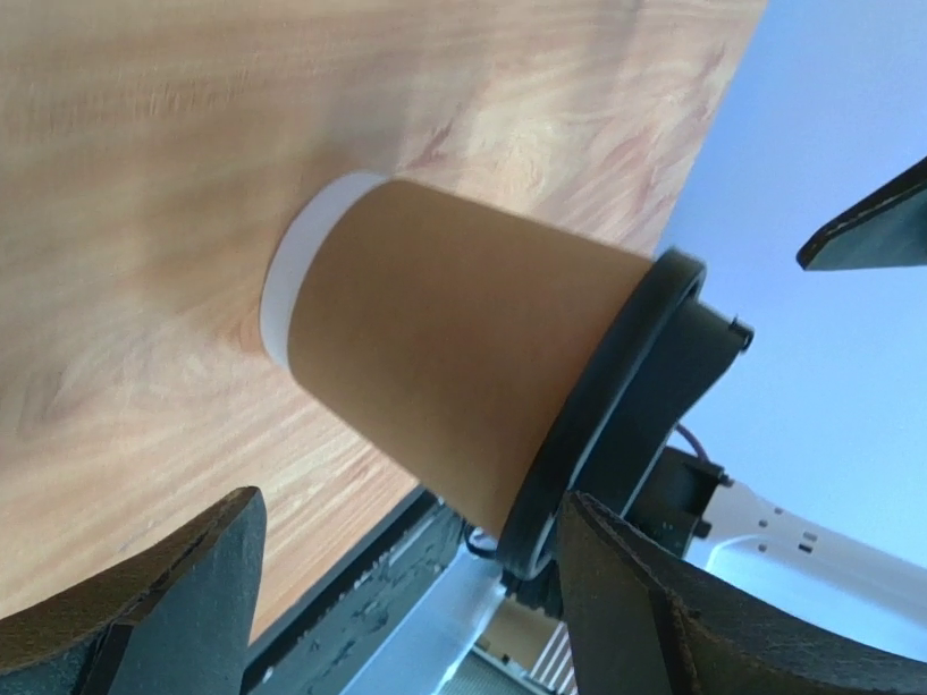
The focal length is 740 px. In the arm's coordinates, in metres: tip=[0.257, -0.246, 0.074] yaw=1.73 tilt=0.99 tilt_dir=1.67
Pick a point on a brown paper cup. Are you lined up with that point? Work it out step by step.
Brown paper cup: pixel (441, 304)
Spot straight below the gripper: (167, 366)
Offset right in the picture ≈ 0.045 m
Offset up in the picture ≈ 0.010 m
Picture right, in the arm's axes = (cos(yaw), sin(yaw)) = (cos(1.73), sin(1.73)) = (-0.159, 0.987)
Picture up, in the arm's axes = (-sin(yaw), cos(yaw)) = (-0.987, -0.159)
Move = offset right · picture right + offset up · picture up = 0.045 · (-0.159, 0.987) + 0.010 · (-0.987, -0.159) = (-0.017, 0.043) m
Goal = tip + move = (0.257, -0.246) + (-0.017, 0.043) = (0.240, -0.203) m
Length of the move = √((-0.017)² + 0.043²) = 0.046 m
Lined up (within 0.02 m)? 0.046 ≥ 0.02, so no
